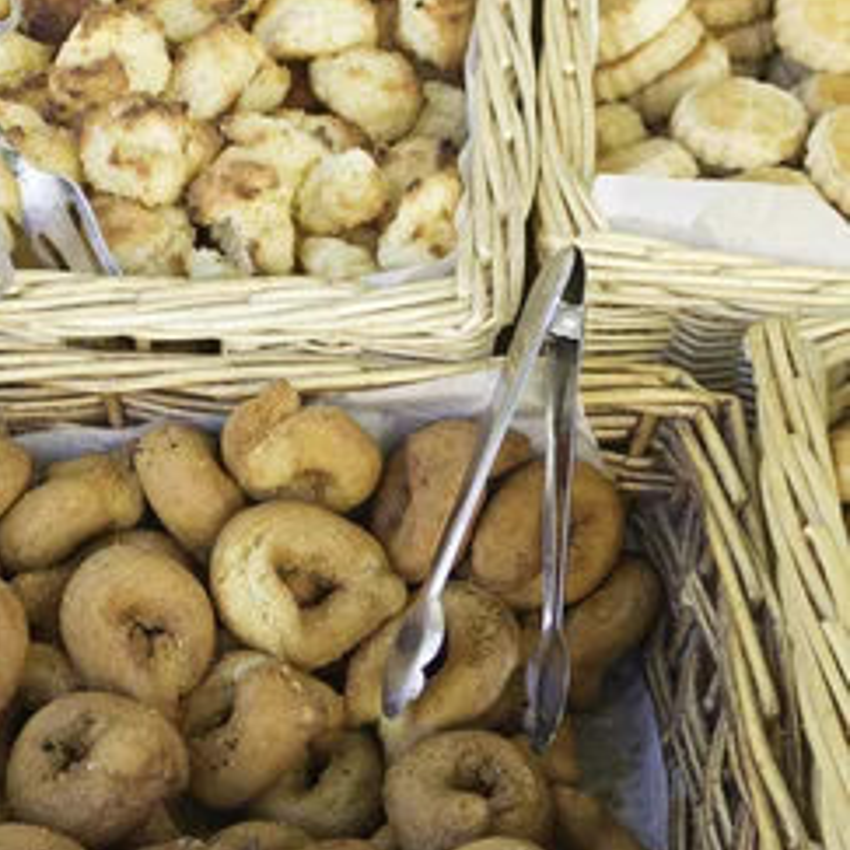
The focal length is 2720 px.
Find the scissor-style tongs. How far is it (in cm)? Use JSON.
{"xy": [557, 501], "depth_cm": 93.7}
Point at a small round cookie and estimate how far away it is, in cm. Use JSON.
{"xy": [739, 124], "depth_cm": 105.9}
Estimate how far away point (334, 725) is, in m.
0.942
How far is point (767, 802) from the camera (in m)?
0.854
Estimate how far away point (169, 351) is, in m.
1.016
